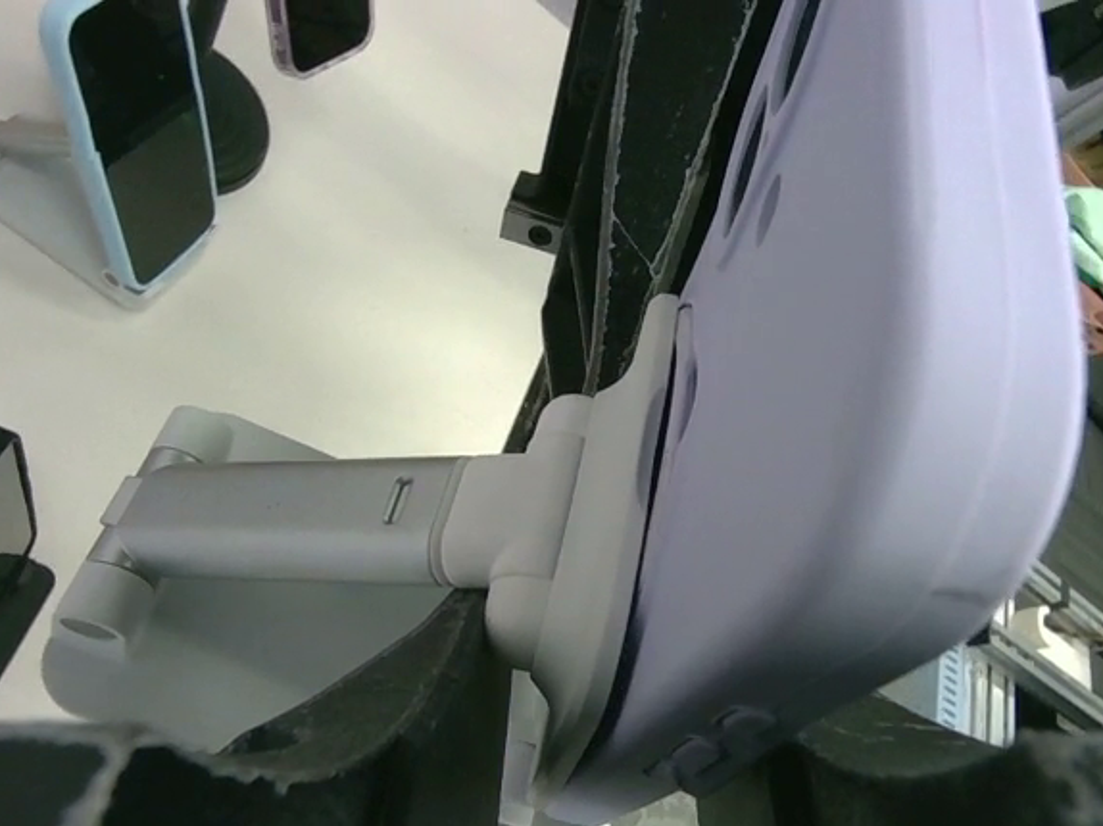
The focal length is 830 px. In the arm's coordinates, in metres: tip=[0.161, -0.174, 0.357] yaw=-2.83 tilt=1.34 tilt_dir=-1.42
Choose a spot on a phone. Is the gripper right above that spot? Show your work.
Phone: pixel (122, 56)
Spot straight below the gripper: (223, 736)
Gap right in the image: about -0.111 m
Gap up in the image: about 0.263 m
Image right, in the arm's axes = (cos(yaw), sin(yaw)) = (cos(-2.83), sin(-2.83)) = (-0.952, -0.307)
Image up, in the arm's axes = (-sin(yaw), cos(yaw)) = (0.307, -0.952)
Move = gap right * image right + gap up * image up = -0.111 * (-0.952, -0.307) + 0.263 * (0.307, -0.952) = (0.186, -0.216) m
Target = tip + move = (0.161, -0.174) + (0.186, -0.216) = (0.347, -0.390) m
Distance to move = sqrt(0.186^2 + (-0.216)^2) = 0.285 m
Lined up (within 0.02 m)? 0.285 >= 0.02, so no
